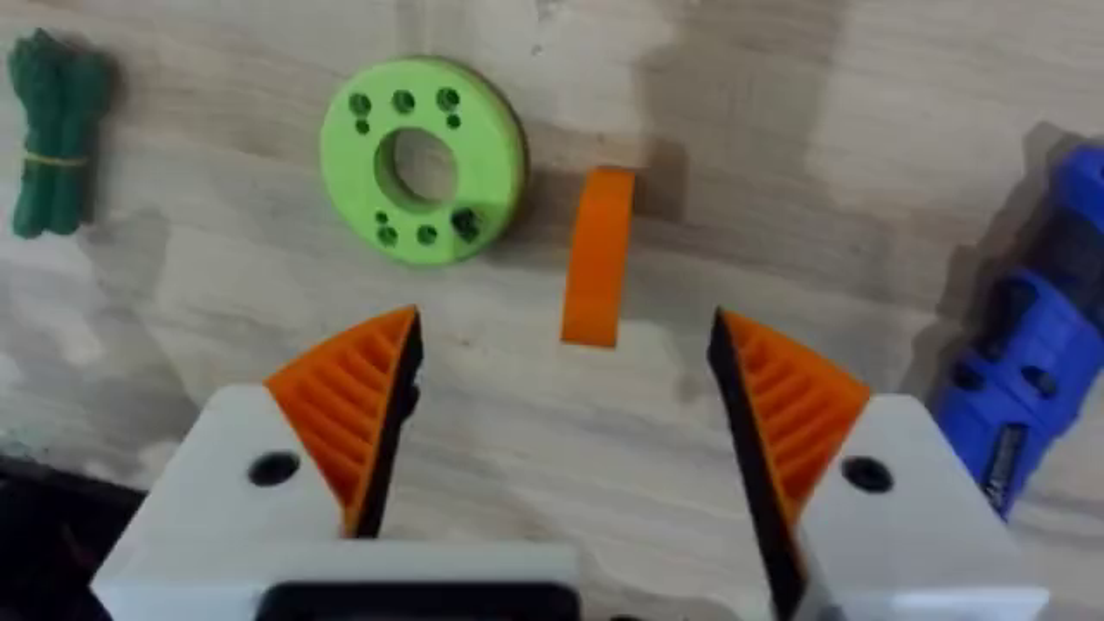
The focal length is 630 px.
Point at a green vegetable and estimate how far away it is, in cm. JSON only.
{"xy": [52, 128], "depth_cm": 28.3}
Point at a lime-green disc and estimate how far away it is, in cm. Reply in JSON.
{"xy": [423, 159], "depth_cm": 28.7}
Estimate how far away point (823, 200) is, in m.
0.27
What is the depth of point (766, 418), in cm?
12.8
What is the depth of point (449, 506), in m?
0.39
